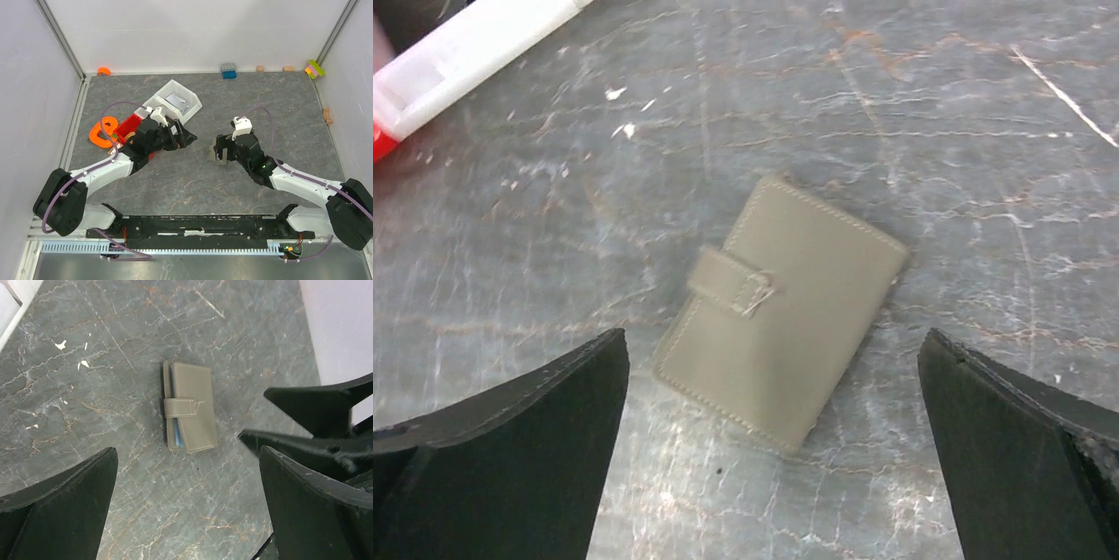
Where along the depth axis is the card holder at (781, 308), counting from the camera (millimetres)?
around 222 millimeters

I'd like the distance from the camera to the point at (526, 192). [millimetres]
around 285 millimeters

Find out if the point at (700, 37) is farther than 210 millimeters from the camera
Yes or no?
yes

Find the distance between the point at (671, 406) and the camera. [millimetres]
around 244 millimeters

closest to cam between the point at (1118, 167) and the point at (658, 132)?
the point at (1118, 167)

